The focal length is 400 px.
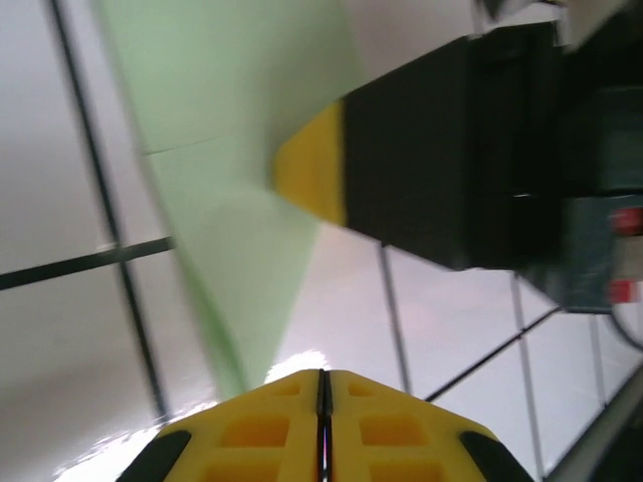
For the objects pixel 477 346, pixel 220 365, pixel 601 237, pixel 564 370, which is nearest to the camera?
pixel 601 237

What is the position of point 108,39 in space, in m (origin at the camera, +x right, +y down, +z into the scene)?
(-0.060, -0.058, 0.111)

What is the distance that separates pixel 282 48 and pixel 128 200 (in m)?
0.078

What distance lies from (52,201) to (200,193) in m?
0.040

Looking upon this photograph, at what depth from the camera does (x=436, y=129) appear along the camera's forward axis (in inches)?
3.84

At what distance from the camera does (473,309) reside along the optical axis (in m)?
0.209

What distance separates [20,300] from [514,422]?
0.819 feet

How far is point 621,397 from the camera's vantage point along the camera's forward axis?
323 mm

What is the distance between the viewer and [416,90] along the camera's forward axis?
9.9 centimetres

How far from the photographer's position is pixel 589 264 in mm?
78

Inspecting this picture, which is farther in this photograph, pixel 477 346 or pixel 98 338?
pixel 477 346

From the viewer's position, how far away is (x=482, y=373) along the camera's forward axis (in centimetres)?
21.3

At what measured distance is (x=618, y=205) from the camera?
76mm

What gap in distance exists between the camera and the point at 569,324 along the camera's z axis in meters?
0.274

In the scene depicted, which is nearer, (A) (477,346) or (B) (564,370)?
(A) (477,346)

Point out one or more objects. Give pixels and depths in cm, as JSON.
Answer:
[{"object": "paper", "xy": [226, 131], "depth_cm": 13.1}]

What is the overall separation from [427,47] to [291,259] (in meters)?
0.127

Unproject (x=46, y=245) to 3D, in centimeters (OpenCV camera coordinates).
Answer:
(-7.1, 0.1, 10.3)
